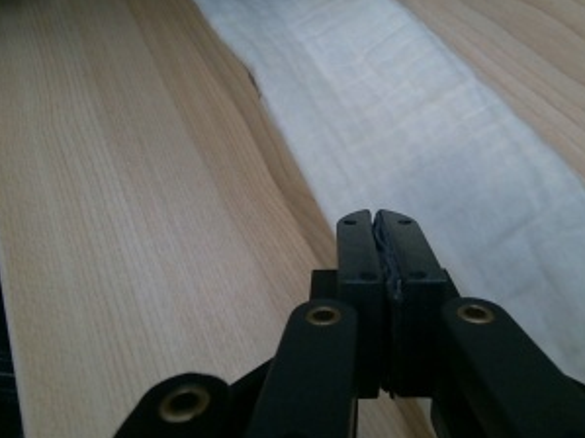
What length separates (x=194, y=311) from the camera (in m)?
0.138

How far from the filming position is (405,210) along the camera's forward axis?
131 millimetres

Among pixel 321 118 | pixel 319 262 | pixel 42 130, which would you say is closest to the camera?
pixel 319 262

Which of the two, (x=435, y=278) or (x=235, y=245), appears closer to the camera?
(x=435, y=278)

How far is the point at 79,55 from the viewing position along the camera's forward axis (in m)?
0.210

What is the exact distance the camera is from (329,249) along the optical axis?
13.7 cm

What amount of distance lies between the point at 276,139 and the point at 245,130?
1.4cm

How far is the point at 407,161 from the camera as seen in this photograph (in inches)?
5.72

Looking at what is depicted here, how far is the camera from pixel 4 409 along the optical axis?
211mm

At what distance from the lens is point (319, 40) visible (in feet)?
0.594

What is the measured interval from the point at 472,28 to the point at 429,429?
0.151m

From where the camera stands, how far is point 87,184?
0.172 metres

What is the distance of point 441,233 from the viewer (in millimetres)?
119

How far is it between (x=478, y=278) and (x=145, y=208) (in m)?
0.116

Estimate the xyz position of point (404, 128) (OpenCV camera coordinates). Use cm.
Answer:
(4.1, -3.3, 15.2)

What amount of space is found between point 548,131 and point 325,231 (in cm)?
8.5

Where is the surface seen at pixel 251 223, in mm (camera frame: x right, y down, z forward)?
(-14, 2, 148)

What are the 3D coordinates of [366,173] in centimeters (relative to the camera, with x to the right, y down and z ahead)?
(2.6, -1.6, 14.7)

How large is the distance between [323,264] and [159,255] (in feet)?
0.187

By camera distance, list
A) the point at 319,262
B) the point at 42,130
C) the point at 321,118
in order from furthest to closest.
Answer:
the point at 42,130 > the point at 321,118 > the point at 319,262

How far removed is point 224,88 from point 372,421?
137 mm

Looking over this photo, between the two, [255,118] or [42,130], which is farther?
[42,130]

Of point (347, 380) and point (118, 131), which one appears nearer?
point (347, 380)
